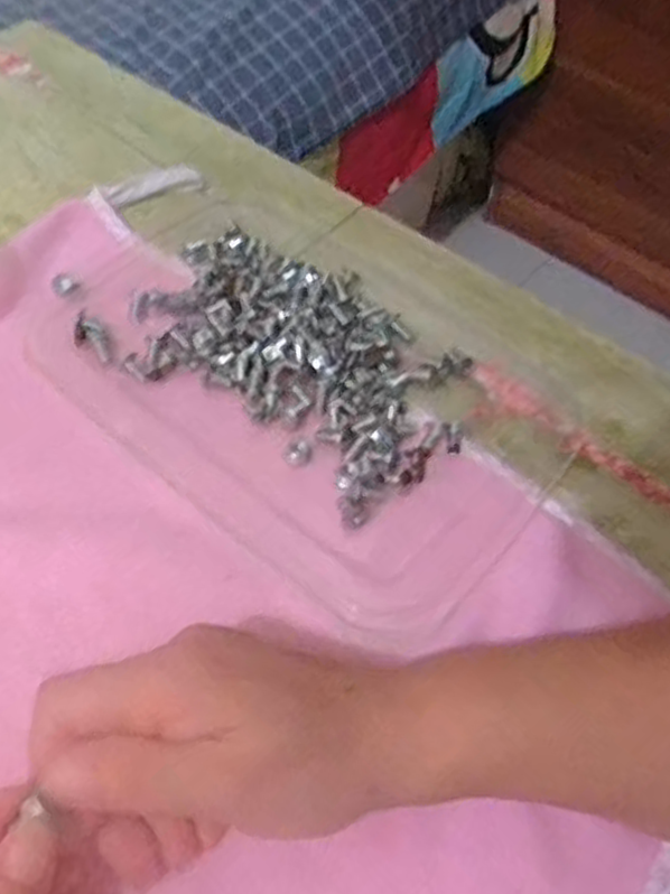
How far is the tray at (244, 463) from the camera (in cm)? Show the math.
Edges: (91, 269), (472, 595)
Actual size ≈ 22.7 cm
Size in pixels = √((472 - 91)² + (595 - 269)²) = 501 px
Focal length ≈ 830 px
Depth = focal length · actual size / size in pixels = 830 · 22.7 / 501 = 37.6 cm
